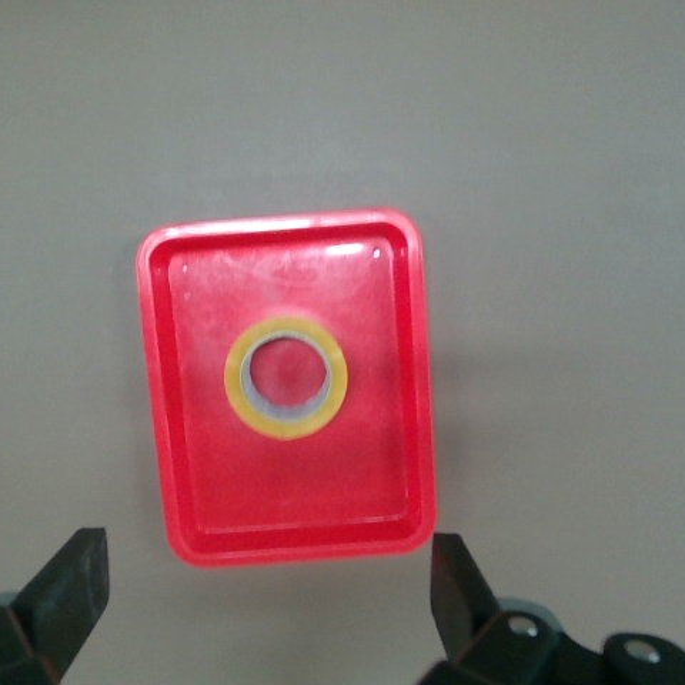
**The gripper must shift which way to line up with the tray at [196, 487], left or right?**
left

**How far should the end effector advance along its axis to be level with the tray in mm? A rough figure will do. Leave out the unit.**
385

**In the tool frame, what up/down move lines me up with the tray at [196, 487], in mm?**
130 down

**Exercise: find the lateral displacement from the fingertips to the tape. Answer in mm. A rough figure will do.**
51 left

